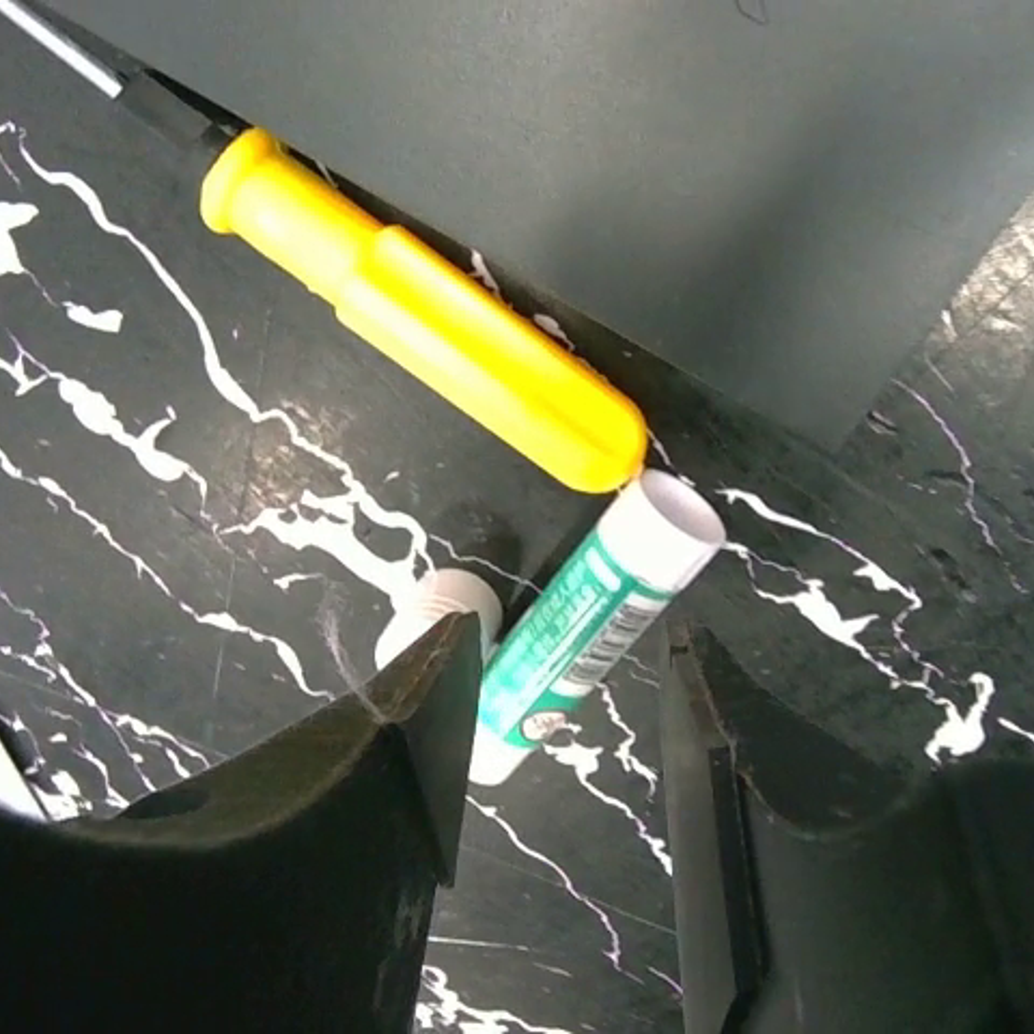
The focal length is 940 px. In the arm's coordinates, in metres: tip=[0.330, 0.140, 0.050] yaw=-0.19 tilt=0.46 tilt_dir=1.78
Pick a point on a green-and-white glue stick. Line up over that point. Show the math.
Green-and-white glue stick: at (593, 612)
Where the gripper would land: (587, 580)
Gap right in the picture ≈ 0.001 m
Gap up in the picture ≈ -0.007 m
Picture right, in the arm's axes = (cos(yaw), sin(yaw)) = (cos(-0.19), sin(-0.19)) = (0.982, -0.189)
Picture up, in the arm's axes = (-sin(yaw), cos(yaw)) = (0.189, 0.982)
Move = gap right × picture right + gap up × picture up = 0.001 × (0.982, -0.189) + (-0.007) × (0.189, 0.982) = (0.000, -0.007) m
Target = tip + move = (0.330, 0.140) + (0.000, -0.007) = (0.330, 0.133) m
Length of the move = √(0.000² + (-0.007)²) = 0.007 m
Lined up already (within 0.02 m)? 0.007 < 0.02, so yes
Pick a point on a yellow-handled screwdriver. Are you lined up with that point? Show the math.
Yellow-handled screwdriver: at (418, 313)
Where the gripper would land: (587, 580)
Gap right in the picture ≈ -0.027 m
Gap up in the picture ≈ 0.046 m
Picture right, in the arm's axes = (cos(yaw), sin(yaw)) = (cos(-0.19), sin(-0.19)) = (0.982, -0.189)
Picture up, in the arm's axes = (-sin(yaw), cos(yaw)) = (0.189, 0.982)
Move = gap right × picture right + gap up × picture up = -0.027 × (0.982, -0.189) + 0.046 × (0.189, 0.982) = (-0.018, 0.050) m
Target = tip + move = (0.330, 0.140) + (-0.018, 0.050) = (0.312, 0.190) m
Length of the move = √((-0.018)² + 0.050²) = 0.053 m
Lined up (within 0.02 m)? 0.053 ≥ 0.02, so no
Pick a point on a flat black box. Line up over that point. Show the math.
Flat black box: at (671, 149)
Where the gripper would land: (587, 580)
Gap right in the picture ≈ 0.014 m
Gap up in the picture ≈ 0.072 m
Picture right, in the arm's axes = (cos(yaw), sin(yaw)) = (cos(-0.19), sin(-0.19)) = (0.982, -0.189)
Picture up, in the arm's axes = (-sin(yaw), cos(yaw)) = (0.189, 0.982)
Move = gap right × picture right + gap up × picture up = 0.014 × (0.982, -0.189) + 0.072 × (0.189, 0.982) = (0.027, 0.068) m
Target = tip + move = (0.330, 0.140) + (0.027, 0.068) = (0.357, 0.208) m
Length of the move = √(0.027² + 0.068²) = 0.073 m
Lined up already (within 0.02 m)? 0.073 ≥ 0.02, so no
